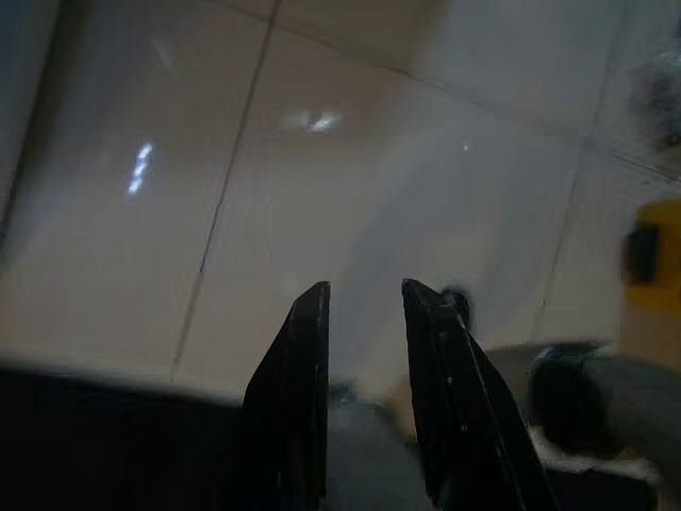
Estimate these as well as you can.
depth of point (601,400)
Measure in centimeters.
32.5 cm

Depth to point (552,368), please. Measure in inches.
14.5 in

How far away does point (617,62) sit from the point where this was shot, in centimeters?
73.6 cm

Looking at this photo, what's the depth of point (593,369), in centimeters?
34.1 cm

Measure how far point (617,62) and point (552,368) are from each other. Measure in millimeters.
637 mm

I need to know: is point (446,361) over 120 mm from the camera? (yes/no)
no

